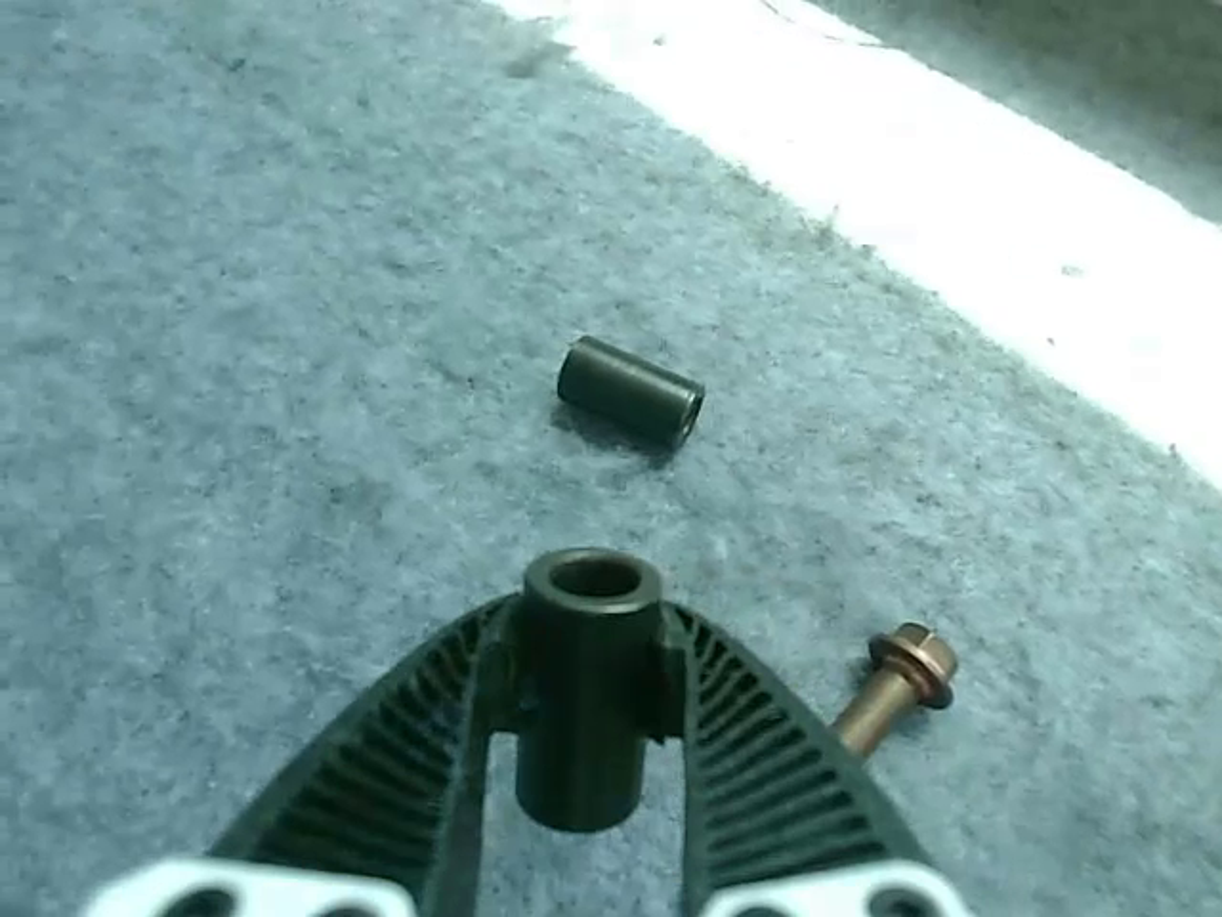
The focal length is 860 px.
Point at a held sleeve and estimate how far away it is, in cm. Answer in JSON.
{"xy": [589, 669], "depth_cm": 11.7}
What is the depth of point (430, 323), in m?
0.239
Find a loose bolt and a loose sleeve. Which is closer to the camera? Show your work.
Loose bolt: pixel (892, 684), depth ≈ 18.5 cm
Loose sleeve: pixel (629, 390), depth ≈ 21.4 cm
Compare the depths: 18.5 < 21.4
Closer to the camera: loose bolt
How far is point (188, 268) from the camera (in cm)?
24.4
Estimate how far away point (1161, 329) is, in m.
0.253
